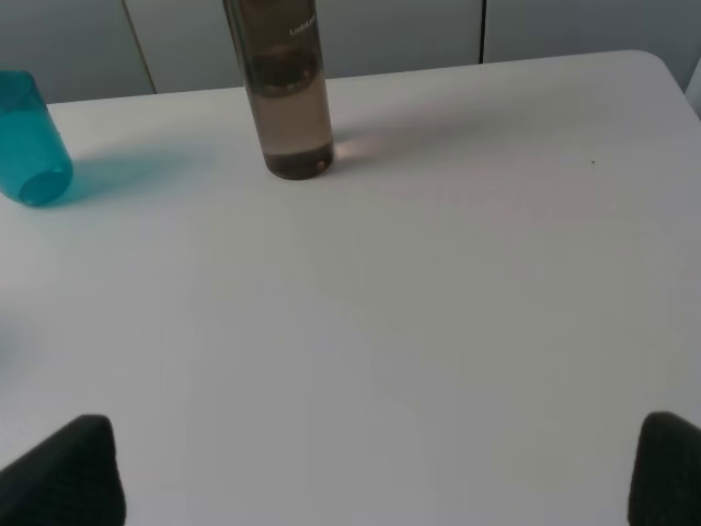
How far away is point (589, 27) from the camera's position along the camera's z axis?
2.209ft

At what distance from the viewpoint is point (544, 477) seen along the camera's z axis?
31.1 centimetres

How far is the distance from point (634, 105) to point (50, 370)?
45.2 centimetres

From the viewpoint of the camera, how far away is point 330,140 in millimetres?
495

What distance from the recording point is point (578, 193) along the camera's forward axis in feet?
1.49

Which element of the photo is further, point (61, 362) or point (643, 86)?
point (643, 86)

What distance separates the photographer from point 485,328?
1.236 ft

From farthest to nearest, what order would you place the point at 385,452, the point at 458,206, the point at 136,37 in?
the point at 136,37 > the point at 458,206 > the point at 385,452

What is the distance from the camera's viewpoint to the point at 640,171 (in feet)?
1.52

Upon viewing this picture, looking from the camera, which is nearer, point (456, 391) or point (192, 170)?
point (456, 391)

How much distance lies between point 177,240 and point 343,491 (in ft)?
0.72

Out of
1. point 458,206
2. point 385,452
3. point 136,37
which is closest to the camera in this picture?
point 385,452

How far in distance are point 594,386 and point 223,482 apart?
0.19 m

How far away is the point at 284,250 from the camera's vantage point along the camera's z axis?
1.442 ft

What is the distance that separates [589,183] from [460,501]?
250 mm

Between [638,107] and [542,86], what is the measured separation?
7.7 centimetres

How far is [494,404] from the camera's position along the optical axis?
34.1cm

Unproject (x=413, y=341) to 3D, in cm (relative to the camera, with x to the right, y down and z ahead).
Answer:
(3.4, 4.3, 37.5)

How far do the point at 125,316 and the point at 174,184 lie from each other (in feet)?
0.42

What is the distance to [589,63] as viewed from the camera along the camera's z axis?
570 millimetres

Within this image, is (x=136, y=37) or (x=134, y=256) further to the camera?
(x=136, y=37)

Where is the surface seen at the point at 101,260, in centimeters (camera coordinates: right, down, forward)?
(-16.8, -0.3, 44.9)

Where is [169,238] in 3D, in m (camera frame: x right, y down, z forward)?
(-0.126, -0.018, 0.458)
